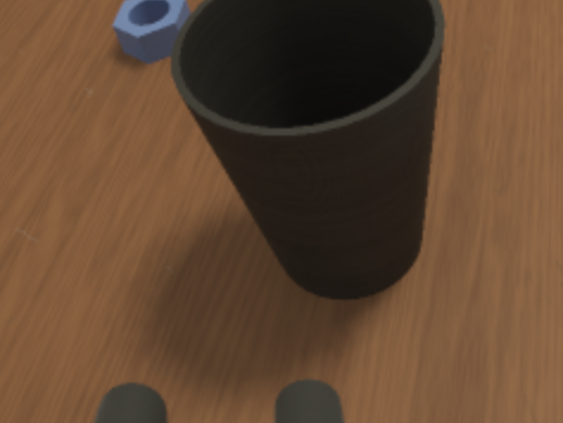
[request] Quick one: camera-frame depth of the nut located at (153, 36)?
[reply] ~16.6 in
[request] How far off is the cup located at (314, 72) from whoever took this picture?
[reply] ~12.1 in
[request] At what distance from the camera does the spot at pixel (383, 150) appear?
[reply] ~9.4 in
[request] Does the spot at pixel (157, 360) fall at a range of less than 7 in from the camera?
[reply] nope
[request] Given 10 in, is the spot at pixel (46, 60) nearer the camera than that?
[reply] nope
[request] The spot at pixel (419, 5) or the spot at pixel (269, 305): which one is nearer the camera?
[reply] the spot at pixel (419, 5)
